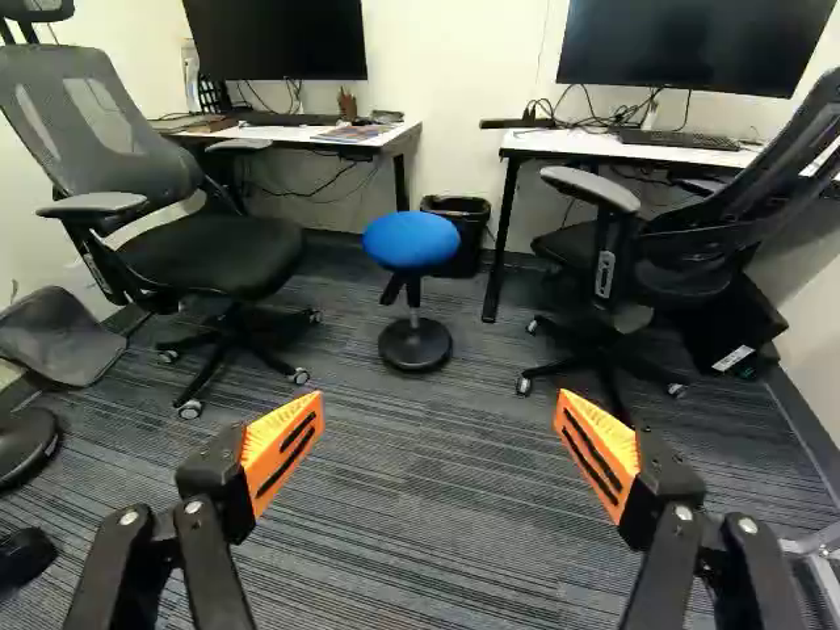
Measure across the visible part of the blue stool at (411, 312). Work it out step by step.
Actual span ≈ 60.0 cm
Edges: (411, 211), (411, 370)
Apparent span = 370 - 211 = 159 px
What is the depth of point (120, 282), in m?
0.849
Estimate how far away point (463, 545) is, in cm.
85.6
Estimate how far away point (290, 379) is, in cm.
124.5
